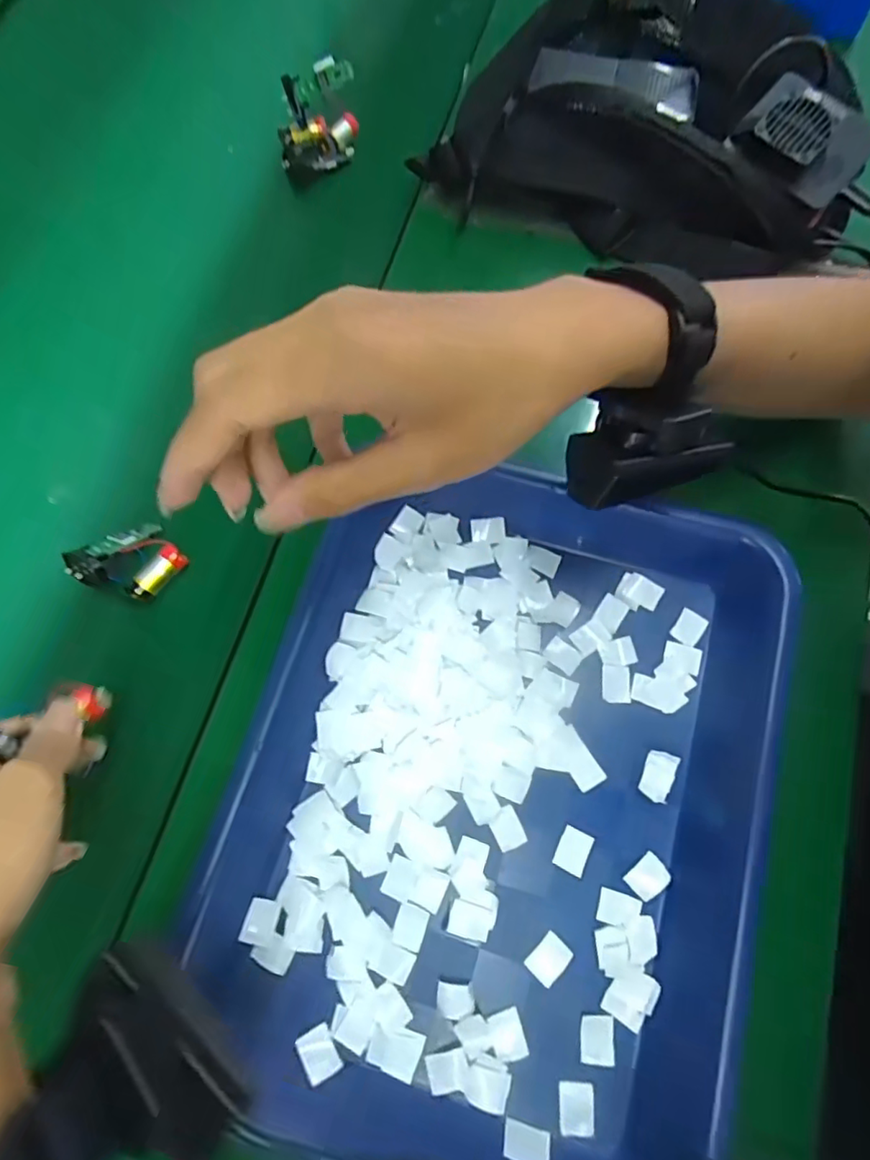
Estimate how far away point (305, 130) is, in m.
0.40
